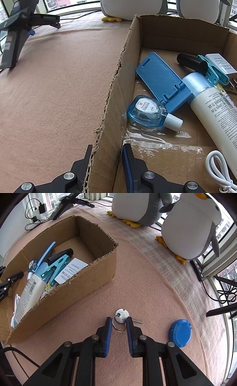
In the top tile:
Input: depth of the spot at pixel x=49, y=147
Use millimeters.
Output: Looks like 143 millimeters.
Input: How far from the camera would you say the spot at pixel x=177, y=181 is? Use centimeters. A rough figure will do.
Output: The camera is 10 centimeters from the spot at pixel x=177, y=181.
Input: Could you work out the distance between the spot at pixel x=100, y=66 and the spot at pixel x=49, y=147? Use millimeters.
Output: approx 141 millimeters
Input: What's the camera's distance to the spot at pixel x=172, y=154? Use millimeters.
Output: About 120 millimeters from the camera.
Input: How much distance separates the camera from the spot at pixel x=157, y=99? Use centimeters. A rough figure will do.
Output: 15 centimeters, roughly.
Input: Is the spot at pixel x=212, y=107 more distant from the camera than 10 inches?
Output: No.
